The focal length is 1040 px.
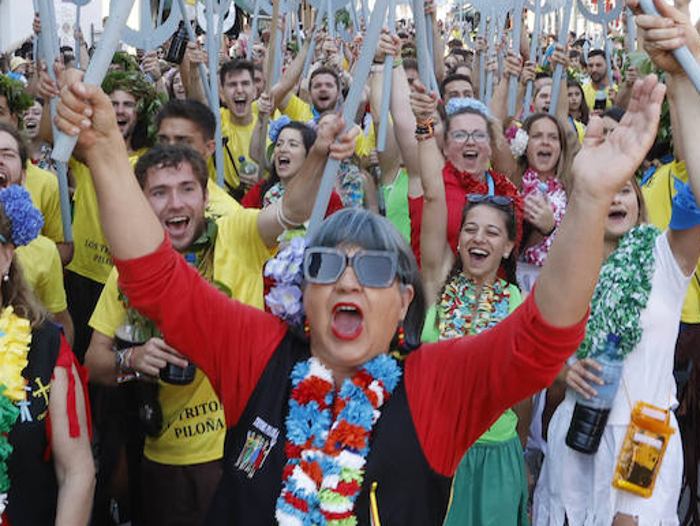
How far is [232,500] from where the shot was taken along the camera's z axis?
2.23m

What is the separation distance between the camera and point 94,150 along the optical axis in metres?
2.06

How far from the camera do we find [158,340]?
10.1ft

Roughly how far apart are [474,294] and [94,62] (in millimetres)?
2028

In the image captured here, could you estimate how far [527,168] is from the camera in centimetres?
560

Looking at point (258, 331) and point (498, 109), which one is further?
point (498, 109)

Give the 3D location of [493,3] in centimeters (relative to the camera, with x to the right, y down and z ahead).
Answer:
(133, -245, 990)

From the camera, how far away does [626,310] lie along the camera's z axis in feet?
11.4

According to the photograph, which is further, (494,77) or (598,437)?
(494,77)

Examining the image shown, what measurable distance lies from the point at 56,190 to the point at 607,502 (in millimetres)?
2505

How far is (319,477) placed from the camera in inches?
85.6

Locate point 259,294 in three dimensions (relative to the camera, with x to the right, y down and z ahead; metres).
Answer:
(-0.31, 0.10, 3.49)

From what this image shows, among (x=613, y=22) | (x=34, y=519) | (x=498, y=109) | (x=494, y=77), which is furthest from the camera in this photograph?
(x=613, y=22)

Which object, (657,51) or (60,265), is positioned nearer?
(657,51)

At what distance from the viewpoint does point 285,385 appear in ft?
7.45

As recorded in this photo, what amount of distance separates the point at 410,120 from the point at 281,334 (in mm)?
1930

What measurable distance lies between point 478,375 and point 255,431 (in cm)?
47

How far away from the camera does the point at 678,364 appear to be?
4.57 metres

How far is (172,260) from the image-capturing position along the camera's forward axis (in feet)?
7.35

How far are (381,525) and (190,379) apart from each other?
115 cm

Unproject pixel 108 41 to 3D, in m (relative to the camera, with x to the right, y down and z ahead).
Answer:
(-0.47, -0.43, 1.98)

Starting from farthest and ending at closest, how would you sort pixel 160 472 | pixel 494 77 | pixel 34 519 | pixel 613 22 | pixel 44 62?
pixel 613 22, pixel 494 77, pixel 44 62, pixel 160 472, pixel 34 519

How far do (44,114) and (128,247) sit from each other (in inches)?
127
